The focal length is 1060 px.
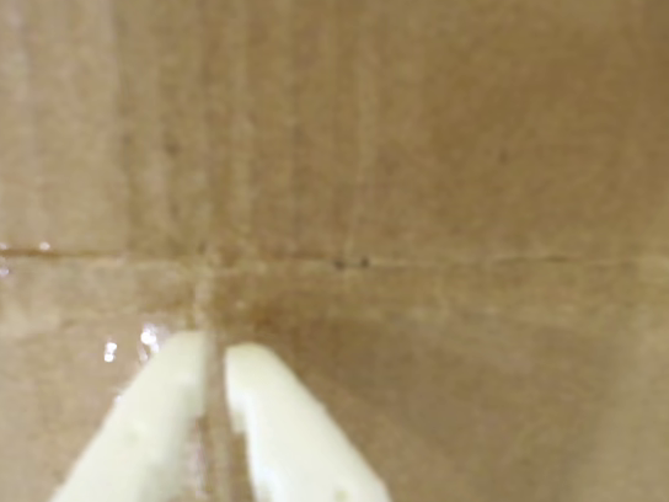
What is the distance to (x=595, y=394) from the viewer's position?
89mm

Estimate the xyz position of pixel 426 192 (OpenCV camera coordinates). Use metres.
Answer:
(0.007, -0.005, 0.084)

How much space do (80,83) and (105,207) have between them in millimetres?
10

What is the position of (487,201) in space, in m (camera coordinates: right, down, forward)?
(0.012, -0.004, 0.083)

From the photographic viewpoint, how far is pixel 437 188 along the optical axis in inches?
3.28

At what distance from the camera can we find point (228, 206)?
85 mm

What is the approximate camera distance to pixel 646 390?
8.8cm

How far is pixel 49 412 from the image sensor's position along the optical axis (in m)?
0.10

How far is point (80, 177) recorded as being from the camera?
8.5cm

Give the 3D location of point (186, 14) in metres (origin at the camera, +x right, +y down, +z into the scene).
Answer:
(-0.011, -0.018, 0.081)

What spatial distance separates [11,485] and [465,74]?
0.181ft

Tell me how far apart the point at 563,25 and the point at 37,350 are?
0.05 meters

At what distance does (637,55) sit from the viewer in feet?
0.26

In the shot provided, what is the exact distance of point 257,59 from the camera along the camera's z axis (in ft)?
0.27

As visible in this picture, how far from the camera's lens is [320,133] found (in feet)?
0.27

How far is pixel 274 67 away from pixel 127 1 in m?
0.01
